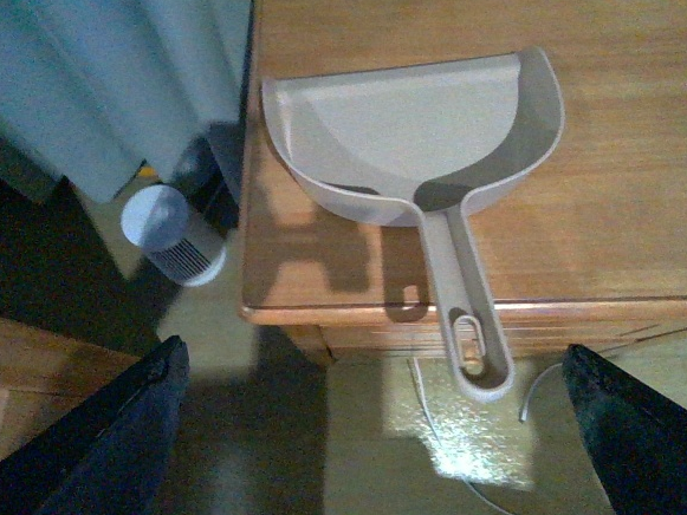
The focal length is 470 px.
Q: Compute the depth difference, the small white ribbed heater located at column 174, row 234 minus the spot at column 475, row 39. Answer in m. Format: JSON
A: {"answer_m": 0.287}
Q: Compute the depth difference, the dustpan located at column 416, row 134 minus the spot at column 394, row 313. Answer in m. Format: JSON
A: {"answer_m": 0.053}
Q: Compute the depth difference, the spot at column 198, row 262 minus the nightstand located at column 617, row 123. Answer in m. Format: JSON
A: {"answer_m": 0.409}
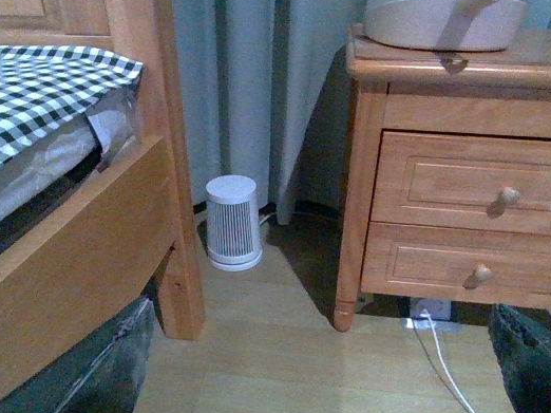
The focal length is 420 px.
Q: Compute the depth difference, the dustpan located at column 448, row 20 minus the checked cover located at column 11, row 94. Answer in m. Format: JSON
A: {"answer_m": 0.206}
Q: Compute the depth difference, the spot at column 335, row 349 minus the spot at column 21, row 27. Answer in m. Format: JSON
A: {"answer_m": 0.228}
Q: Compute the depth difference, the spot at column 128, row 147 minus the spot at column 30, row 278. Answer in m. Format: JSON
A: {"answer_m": 0.196}
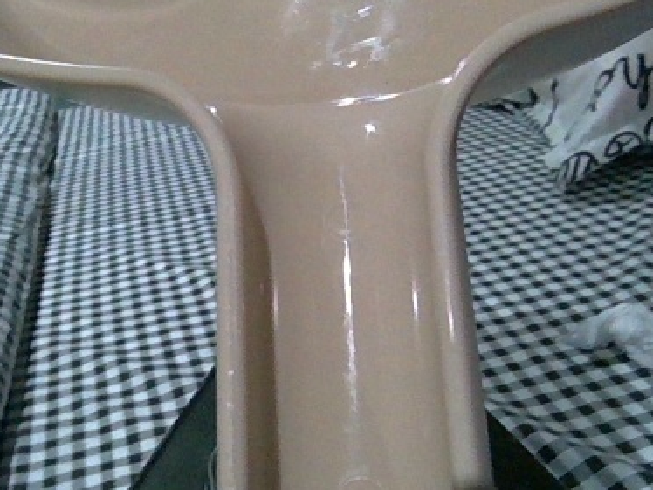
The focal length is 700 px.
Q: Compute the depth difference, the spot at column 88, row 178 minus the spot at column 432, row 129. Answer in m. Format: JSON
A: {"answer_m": 0.966}
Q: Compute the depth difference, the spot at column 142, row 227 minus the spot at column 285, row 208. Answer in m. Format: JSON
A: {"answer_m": 0.787}
